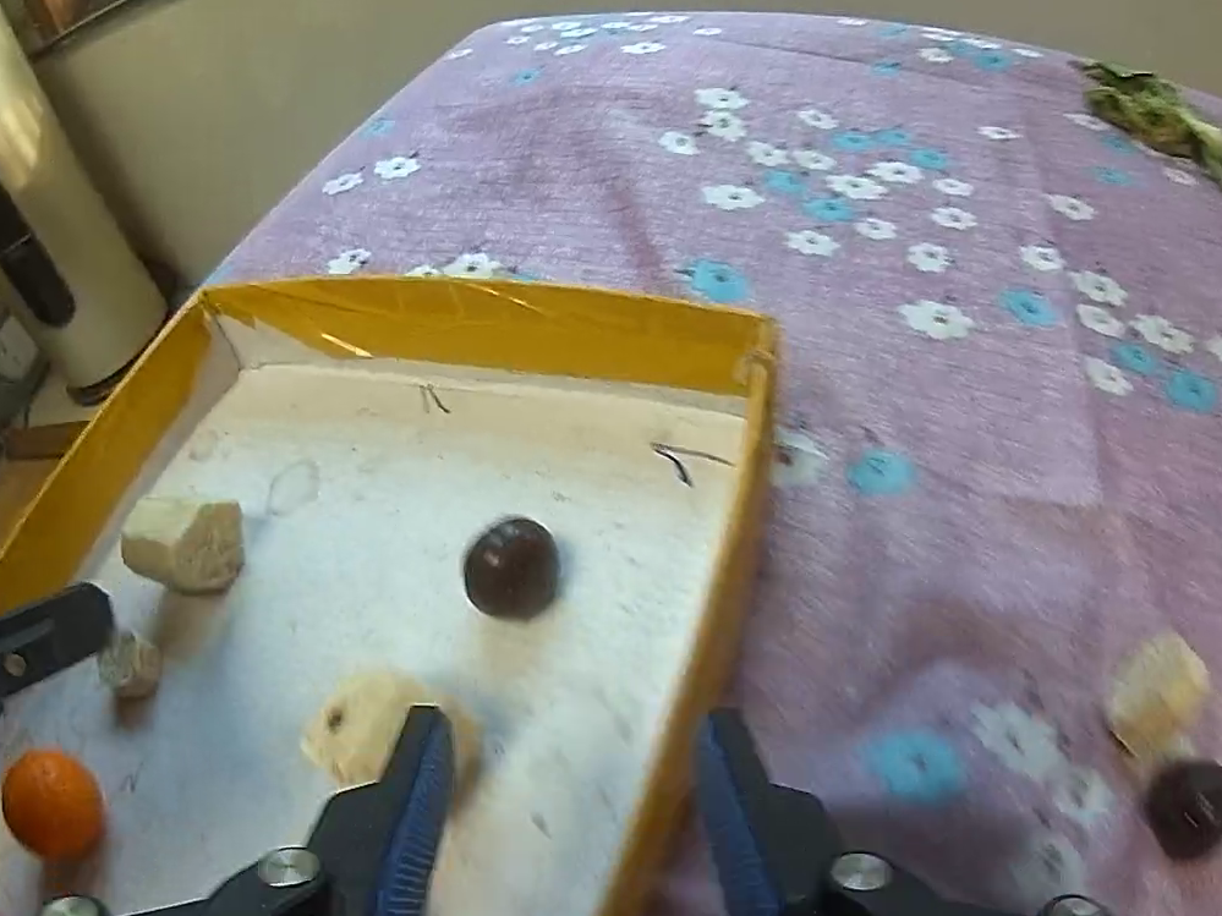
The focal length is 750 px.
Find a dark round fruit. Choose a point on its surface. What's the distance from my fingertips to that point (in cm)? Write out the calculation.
Where the fingertips would meet: pixel (571, 739), depth ~ 12.9 cm
Dark round fruit: pixel (513, 558), depth ~ 19.2 cm
Forward = object depth - fingertip depth = 19.2 - 12.9 = 6.3 cm
Right of the fingertips ~ -1.4 cm
Down from the fingertips ~ -3.0 cm
Distance = sqrt(forward**2 + right**2 + down**2) = sqrt(6.3**2 + (-1.4)**2 + (-3.0)**2) = 7.1 cm
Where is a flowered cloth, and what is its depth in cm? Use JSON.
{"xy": [1084, 415], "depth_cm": 20.4}
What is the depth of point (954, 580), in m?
0.18
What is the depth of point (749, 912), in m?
0.07
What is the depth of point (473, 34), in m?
0.51
